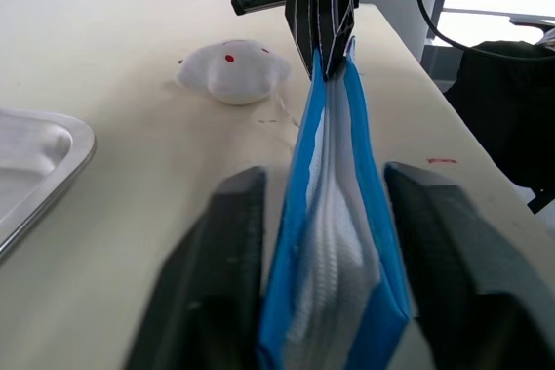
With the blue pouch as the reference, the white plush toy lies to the left in the picture.
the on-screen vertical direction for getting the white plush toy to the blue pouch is down
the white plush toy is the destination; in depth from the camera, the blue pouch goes farther
